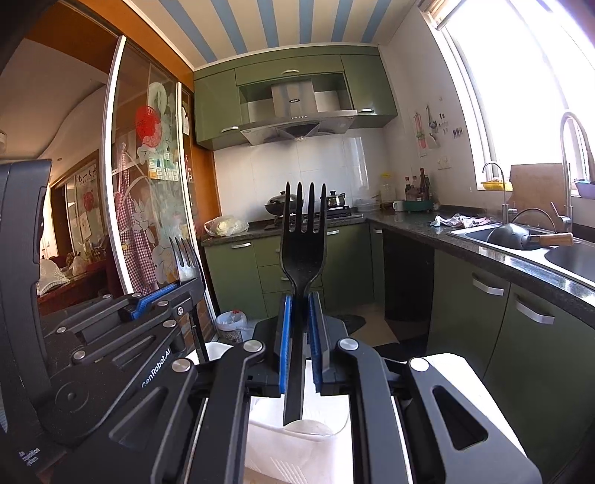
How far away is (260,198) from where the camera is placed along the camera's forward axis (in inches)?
85.43

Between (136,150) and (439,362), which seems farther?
(136,150)

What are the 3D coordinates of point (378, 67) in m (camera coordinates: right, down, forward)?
(0.757, -1.636, 1.520)

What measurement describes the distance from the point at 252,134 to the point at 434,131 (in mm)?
1447

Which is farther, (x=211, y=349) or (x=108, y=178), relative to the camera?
(x=108, y=178)

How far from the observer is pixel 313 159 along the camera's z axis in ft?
6.871

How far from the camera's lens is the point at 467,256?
547 millimetres

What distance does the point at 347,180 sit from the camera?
83.70 inches

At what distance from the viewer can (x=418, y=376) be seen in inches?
2.40

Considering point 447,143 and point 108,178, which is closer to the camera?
point 108,178

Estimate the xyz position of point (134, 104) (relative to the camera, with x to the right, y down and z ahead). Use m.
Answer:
(-0.929, -0.817, 0.888)

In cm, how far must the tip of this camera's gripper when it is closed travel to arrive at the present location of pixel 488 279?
61.3

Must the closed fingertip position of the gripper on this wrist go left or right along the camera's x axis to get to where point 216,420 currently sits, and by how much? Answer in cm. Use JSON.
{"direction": "left", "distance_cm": 2.3}

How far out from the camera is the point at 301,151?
2081mm

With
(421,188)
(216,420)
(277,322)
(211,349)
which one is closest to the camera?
(216,420)

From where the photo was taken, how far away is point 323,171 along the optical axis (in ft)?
6.939

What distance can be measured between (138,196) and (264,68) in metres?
1.511

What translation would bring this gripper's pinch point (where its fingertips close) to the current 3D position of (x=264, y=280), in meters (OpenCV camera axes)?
(-0.239, 0.228, 1.628)

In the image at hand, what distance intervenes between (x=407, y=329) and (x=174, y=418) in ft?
4.314

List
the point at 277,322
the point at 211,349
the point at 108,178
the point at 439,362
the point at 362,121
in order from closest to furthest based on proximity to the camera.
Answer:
the point at 277,322 → the point at 211,349 → the point at 439,362 → the point at 108,178 → the point at 362,121

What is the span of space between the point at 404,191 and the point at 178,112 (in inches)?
81.46

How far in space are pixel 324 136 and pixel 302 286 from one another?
222.7 cm

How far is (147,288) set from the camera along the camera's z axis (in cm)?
101.0

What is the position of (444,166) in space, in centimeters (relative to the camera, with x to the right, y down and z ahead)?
(104.4, -55.5, 128.3)

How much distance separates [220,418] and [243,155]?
230.3 cm

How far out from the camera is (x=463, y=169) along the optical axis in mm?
1102

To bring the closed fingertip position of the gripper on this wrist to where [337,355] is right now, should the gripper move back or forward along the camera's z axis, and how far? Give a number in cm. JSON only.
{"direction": "back", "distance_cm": 5.1}
